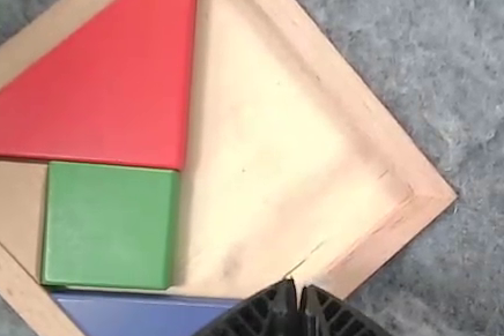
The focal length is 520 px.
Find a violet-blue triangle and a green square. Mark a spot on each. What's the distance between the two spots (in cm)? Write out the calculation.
Violet-blue triangle: pixel (146, 325), depth ≈ 15.9 cm
Green square: pixel (111, 225), depth ≈ 15.6 cm
Gap in the image plane ≈ 3.2 cm
Depth gap = 15.9 − 15.6 = 0.3 cm
Distance = √(gap in the image plane² + depth gap²) = √(3.2² + 0.3²) = 3.2 cm
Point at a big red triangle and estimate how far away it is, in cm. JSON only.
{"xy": [105, 82], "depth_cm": 15.8}
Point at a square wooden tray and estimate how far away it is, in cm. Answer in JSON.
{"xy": [338, 77], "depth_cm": 16.9}
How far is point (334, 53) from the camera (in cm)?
16.9
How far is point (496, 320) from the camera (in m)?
0.18
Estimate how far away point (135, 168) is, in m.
0.16
